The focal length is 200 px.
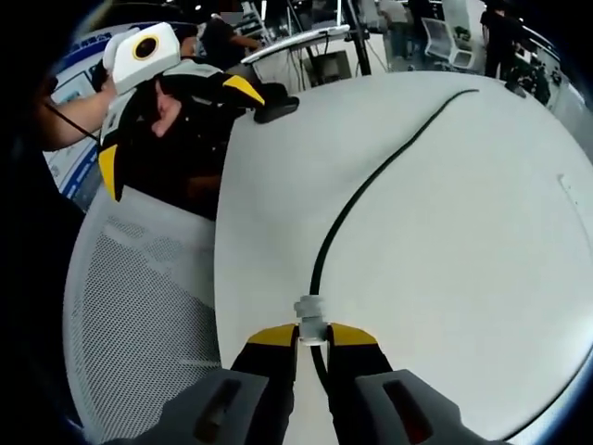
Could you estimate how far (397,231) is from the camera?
16.6 cm

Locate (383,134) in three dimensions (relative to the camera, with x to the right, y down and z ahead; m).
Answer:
(0.109, -0.133, 0.235)

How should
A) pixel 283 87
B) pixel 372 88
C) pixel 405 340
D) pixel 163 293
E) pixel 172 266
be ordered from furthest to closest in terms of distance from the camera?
pixel 283 87 > pixel 372 88 > pixel 172 266 > pixel 163 293 > pixel 405 340

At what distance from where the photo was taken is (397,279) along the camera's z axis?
0.146 metres

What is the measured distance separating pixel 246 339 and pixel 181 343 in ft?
0.337

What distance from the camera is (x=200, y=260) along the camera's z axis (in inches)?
9.91

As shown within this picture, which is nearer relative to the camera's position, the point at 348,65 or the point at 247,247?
the point at 247,247

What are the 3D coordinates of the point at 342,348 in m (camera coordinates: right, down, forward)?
(0.017, 0.054, 0.077)

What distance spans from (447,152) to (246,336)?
31.4 cm

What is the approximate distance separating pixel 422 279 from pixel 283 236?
0.458ft

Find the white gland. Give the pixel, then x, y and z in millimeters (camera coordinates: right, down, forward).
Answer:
(312,318), at (5, 53, 109)

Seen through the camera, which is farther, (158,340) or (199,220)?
(199,220)

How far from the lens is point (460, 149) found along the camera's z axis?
187 mm

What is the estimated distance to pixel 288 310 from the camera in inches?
6.33

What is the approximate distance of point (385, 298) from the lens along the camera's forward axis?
0.142 meters

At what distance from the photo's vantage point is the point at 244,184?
263mm

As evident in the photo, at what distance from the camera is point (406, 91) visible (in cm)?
28.9

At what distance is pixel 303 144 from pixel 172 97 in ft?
0.649
